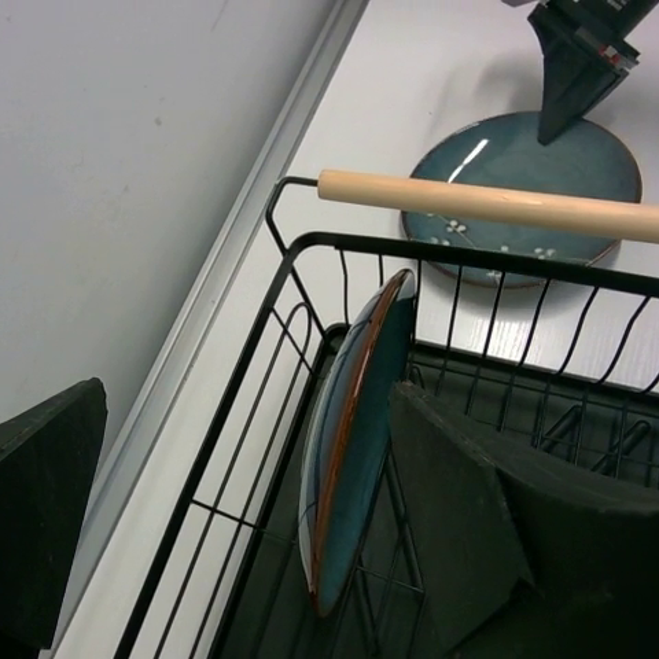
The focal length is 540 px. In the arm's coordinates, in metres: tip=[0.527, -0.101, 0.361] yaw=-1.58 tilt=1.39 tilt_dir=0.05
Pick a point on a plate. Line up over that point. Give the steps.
Plate: pixel (335, 431)
Spot straight below the gripper: (332, 489)
Offset right in the image: about 0.005 m
Offset up in the image: about 0.024 m
Image right, in the arm's axes = (cos(yaw), sin(yaw)) = (cos(-1.58), sin(-1.58)) = (-0.009, -1.000)
Image up, in the arm's axes = (-sin(yaw), cos(yaw)) = (1.000, -0.009)
Move = offset right * image right + offset up * image up = 0.005 * (-0.009, -1.000) + 0.024 * (1.000, -0.009) = (0.024, -0.005) m
Target = tip + move = (0.527, -0.101) + (0.024, -0.005) = (0.551, -0.106) m
Length of the move = sqrt(0.024^2 + (-0.005)^2) = 0.025 m
Lined up to begin with (within 0.02 m)? 0.025 >= 0.02, so no
